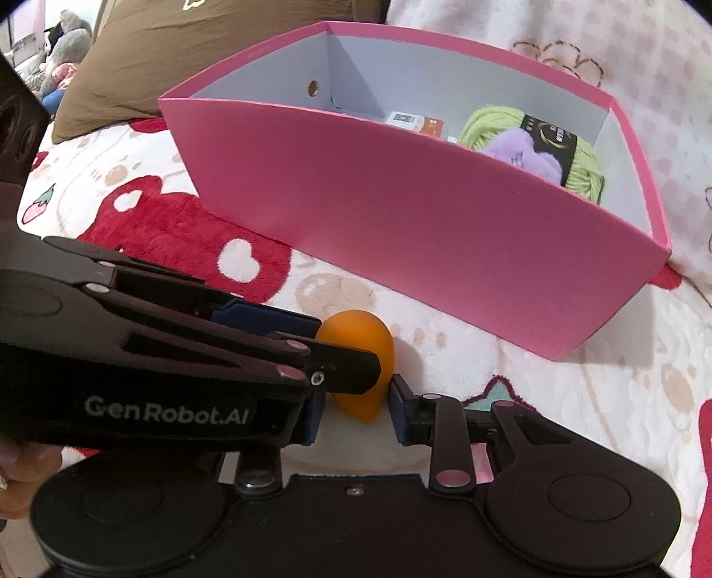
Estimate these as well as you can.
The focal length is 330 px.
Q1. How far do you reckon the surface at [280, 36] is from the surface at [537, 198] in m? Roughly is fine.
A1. 0.26 m or so.

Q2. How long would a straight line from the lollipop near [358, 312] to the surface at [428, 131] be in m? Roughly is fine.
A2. I can't see the lollipop here.

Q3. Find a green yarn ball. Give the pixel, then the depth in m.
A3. [503, 124], 0.19 m

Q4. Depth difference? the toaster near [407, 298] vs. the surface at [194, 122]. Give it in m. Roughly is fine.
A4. I can't spot any toaster.

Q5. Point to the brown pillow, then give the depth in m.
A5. [147, 58], 0.30 m

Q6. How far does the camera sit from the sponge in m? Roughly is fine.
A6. 0.14 m.

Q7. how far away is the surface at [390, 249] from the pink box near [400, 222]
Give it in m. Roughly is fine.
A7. Roughly 0.02 m.

